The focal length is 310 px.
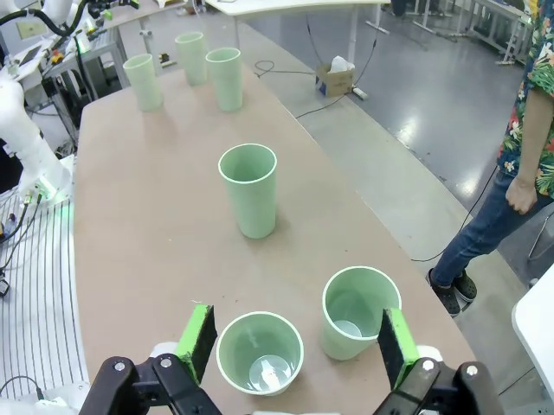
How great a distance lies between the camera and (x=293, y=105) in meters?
2.40

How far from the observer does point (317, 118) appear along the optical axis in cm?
227.8

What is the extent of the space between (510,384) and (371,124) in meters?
1.96

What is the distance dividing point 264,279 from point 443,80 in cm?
316.4

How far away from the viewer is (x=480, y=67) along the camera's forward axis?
118.04 inches

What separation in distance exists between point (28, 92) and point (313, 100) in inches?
93.43

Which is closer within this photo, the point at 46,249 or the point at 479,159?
the point at 46,249

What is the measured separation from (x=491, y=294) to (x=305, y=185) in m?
1.40

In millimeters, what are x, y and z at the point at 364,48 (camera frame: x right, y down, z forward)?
(1003, -1915, 3137)

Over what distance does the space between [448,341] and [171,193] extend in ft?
2.01

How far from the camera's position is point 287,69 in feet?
9.25

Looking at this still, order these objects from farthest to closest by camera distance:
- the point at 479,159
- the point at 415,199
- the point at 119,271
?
the point at 479,159, the point at 415,199, the point at 119,271

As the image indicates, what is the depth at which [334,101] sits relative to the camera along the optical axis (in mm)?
2426

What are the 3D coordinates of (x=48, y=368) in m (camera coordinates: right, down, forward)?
(-0.543, 0.364, 0.534)

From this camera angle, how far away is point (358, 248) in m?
0.55

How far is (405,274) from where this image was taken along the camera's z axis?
1.684ft

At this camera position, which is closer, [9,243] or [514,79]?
[9,243]

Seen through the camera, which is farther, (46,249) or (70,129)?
(70,129)

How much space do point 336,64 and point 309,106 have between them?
0.43 m

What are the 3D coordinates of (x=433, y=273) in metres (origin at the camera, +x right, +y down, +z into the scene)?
(0.756, 0.282, 1.370)

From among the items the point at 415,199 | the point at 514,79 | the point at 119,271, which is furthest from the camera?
the point at 514,79

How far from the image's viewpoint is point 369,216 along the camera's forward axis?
0.59 metres

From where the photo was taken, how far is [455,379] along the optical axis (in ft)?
0.26
